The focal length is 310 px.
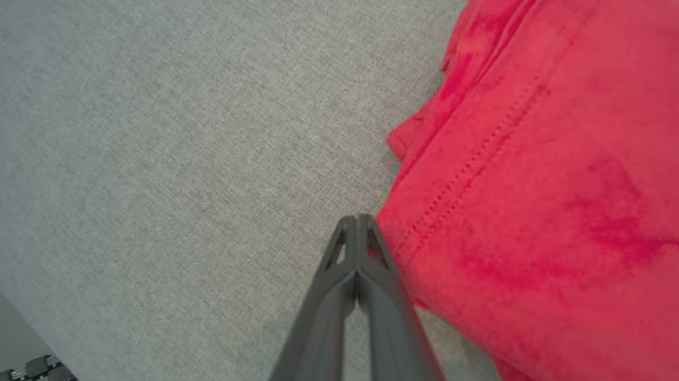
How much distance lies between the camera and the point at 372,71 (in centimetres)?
15.4

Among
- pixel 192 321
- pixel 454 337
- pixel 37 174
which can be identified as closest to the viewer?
pixel 454 337

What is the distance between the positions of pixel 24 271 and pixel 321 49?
0.215 metres

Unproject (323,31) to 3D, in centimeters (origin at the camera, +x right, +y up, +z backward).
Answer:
(-0.8, 8.2, -16.1)

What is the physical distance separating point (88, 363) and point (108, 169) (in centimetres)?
11.0

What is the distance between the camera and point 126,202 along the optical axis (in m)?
0.162

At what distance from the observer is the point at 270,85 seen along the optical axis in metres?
0.159

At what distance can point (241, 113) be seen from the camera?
15.9cm

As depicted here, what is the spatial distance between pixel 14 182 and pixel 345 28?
8.36 inches

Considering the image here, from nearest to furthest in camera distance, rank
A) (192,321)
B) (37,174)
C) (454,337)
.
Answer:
(454,337) < (192,321) < (37,174)

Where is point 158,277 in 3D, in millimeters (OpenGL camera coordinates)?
(-92, -44, -155)

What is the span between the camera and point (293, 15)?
0.165m

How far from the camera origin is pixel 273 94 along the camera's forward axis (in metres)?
0.158

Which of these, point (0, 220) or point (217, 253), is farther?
point (0, 220)

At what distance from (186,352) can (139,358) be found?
30mm

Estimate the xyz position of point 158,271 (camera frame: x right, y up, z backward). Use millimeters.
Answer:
(-92, -41, -156)

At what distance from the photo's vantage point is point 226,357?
146 mm

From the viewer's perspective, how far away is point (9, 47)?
19.0cm

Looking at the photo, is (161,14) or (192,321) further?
(161,14)

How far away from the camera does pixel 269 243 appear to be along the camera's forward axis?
14.7 cm

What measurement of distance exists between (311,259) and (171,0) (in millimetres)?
167

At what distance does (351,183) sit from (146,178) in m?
0.108
